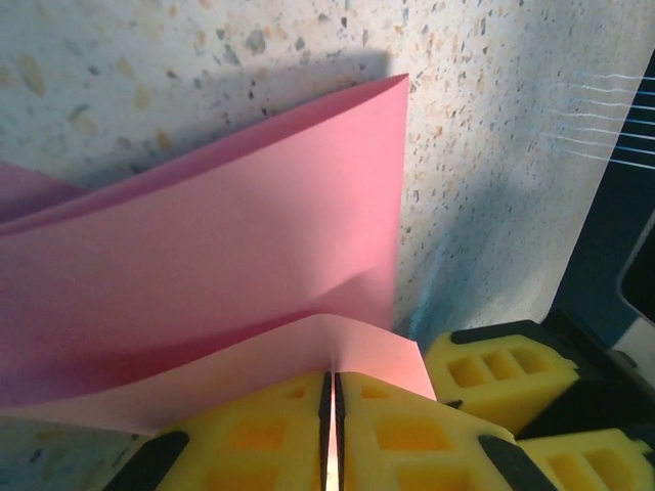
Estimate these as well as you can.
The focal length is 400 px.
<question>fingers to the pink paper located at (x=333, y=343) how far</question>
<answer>14 mm</answer>
